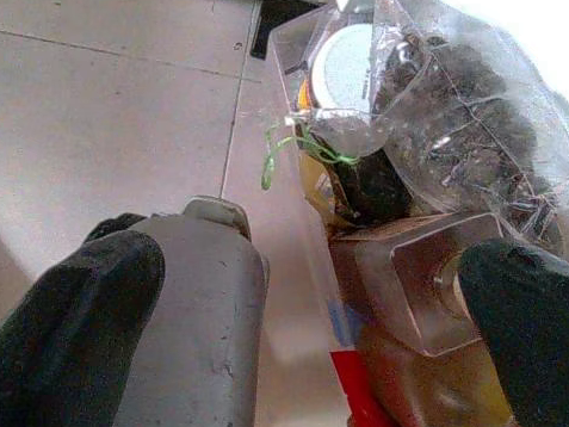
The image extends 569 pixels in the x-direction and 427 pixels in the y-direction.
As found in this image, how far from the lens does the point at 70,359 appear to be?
0.064 metres

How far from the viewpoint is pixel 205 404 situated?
109 mm

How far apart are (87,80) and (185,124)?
11.7cm

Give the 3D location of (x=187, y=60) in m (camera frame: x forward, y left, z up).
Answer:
(0.539, 0.109, 0.172)

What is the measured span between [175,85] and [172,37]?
52 millimetres

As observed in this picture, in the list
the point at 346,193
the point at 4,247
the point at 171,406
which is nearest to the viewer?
the point at 171,406

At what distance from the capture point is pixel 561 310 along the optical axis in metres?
0.076

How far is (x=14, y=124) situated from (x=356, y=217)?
1.304ft

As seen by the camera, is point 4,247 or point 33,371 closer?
point 33,371

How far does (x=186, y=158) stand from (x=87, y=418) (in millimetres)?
495

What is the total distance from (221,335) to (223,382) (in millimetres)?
16

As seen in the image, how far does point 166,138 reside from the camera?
1.779 ft

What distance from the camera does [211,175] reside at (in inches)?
21.66

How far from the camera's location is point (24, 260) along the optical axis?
0.520 metres

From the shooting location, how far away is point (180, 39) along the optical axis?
0.535 meters

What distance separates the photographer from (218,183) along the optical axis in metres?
0.551

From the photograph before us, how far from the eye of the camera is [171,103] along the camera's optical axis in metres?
0.541

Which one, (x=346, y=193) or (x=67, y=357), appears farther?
(x=346, y=193)

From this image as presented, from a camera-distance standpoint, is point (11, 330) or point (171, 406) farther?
point (171, 406)

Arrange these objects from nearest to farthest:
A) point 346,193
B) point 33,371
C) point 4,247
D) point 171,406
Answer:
point 33,371
point 171,406
point 346,193
point 4,247

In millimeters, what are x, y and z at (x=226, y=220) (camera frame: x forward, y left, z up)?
(227, 27, -3)

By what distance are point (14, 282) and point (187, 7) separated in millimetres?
355

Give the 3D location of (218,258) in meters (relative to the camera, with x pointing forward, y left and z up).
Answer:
(0.175, 0.024, -0.016)
